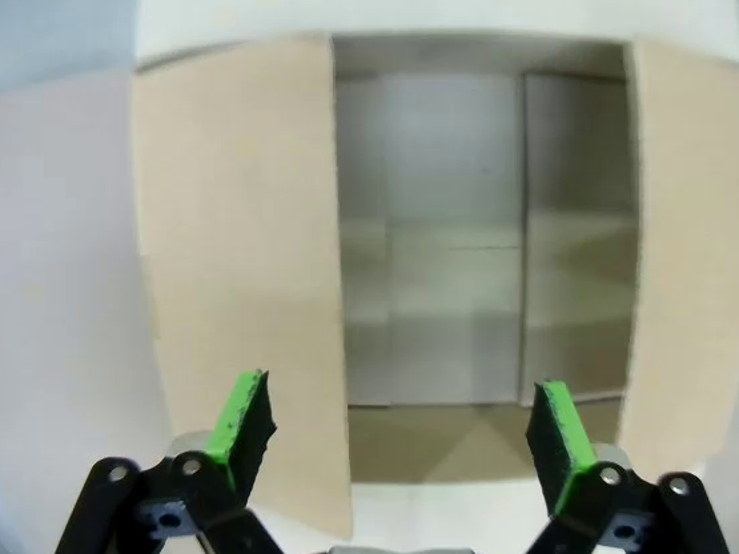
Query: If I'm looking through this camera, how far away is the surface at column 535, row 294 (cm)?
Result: Somewhere near 33.0 cm.
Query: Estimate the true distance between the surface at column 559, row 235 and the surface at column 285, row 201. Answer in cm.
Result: 21.5 cm
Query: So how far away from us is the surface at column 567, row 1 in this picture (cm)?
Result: Somewhere near 18.5 cm.
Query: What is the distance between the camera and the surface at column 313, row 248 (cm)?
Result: The surface at column 313, row 248 sits about 18.3 cm away.
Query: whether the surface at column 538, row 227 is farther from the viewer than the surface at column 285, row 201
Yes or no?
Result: yes
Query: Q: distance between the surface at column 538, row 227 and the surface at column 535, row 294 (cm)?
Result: Roughly 4.8 cm in a straight line.
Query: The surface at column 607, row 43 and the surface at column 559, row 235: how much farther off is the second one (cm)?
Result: Roughly 12.9 cm farther from the camera.
